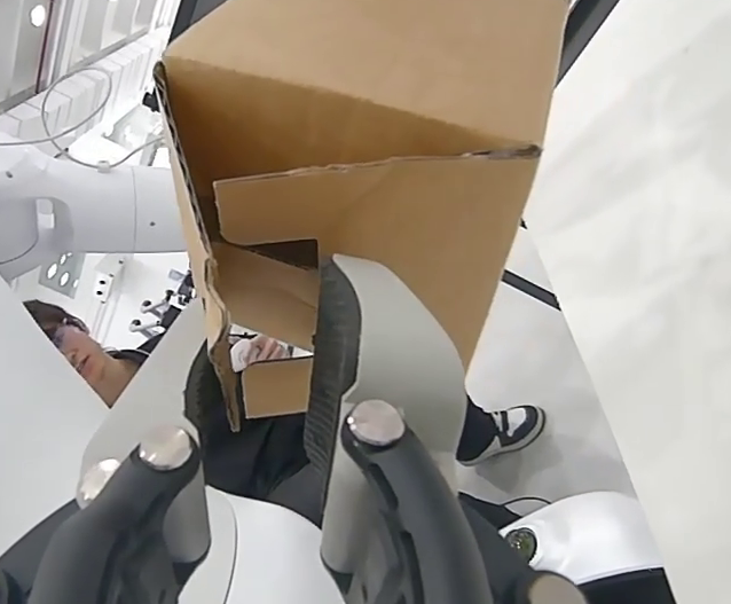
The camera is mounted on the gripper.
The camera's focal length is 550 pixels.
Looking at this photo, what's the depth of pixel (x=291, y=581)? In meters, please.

Around 0.393 meters.

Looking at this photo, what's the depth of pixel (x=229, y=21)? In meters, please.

Around 0.124 meters.

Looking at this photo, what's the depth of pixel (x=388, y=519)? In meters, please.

Around 0.075 meters.

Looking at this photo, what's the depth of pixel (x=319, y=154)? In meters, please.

Around 0.116 meters.

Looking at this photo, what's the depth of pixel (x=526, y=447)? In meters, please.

Around 1.289 meters.

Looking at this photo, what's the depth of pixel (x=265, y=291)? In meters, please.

Around 0.132 meters.

